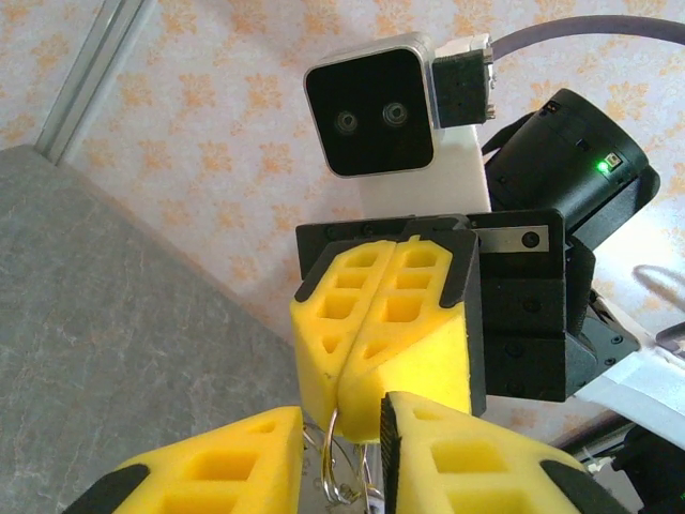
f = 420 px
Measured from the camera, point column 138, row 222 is 699 millimetres away.
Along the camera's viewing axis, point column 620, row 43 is 497 millimetres out.
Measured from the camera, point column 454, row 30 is 516 millimetres away.
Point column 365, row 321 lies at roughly 108 millimetres from the camera.
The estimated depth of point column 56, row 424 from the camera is 399 millimetres.
